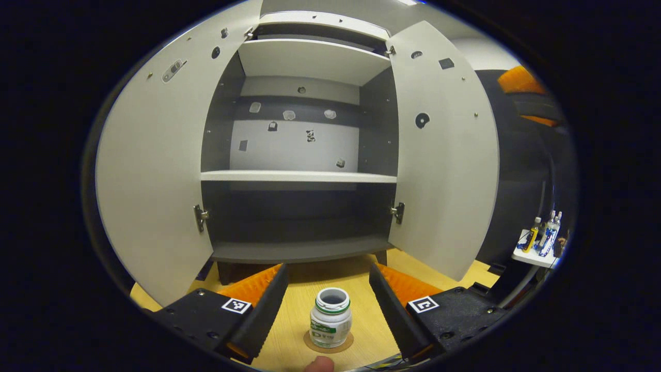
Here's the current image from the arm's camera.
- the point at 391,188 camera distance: 39.6 centimetres
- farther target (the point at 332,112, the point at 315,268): the point at 332,112
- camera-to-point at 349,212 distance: 59.1 centimetres
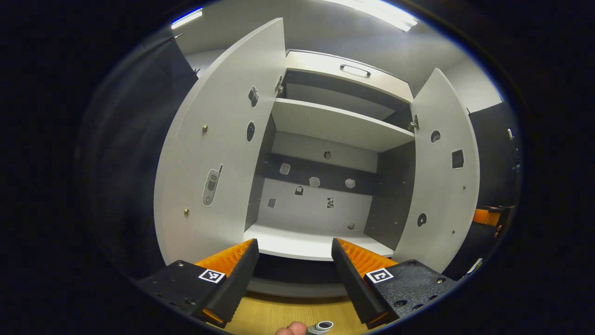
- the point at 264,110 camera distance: 30.5 centimetres
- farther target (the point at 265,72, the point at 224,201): the point at 265,72
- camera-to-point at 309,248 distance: 38.0 centimetres
